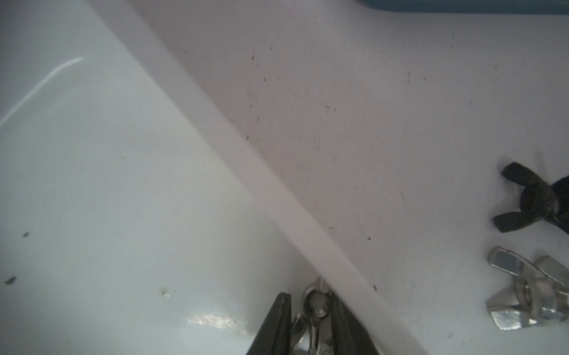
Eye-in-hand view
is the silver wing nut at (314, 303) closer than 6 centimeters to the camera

No

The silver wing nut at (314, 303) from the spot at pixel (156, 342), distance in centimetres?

8.0 centimeters

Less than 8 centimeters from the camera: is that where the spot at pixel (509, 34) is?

No

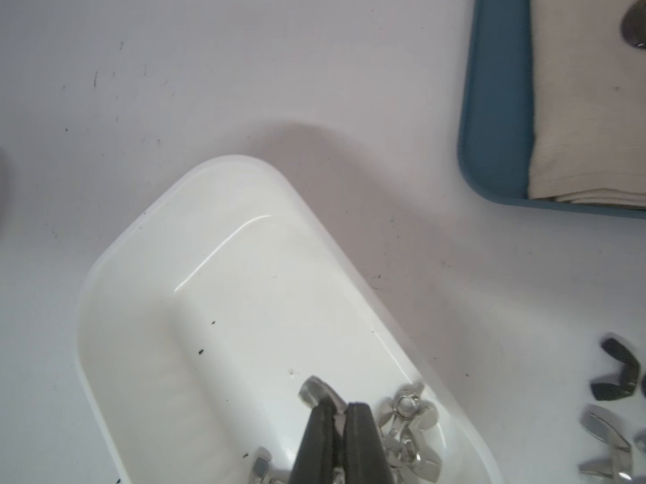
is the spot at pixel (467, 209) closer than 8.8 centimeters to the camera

No

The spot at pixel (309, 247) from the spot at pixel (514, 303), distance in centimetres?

13.3 centimeters

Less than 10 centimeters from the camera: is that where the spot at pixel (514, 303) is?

No

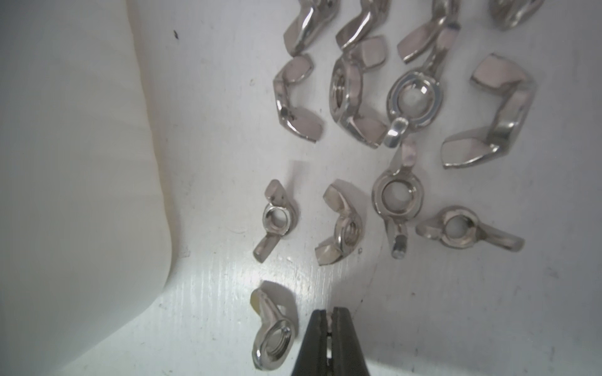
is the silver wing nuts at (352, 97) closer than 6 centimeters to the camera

No

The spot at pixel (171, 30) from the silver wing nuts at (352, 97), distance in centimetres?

9.3 centimeters

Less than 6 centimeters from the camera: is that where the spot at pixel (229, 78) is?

No

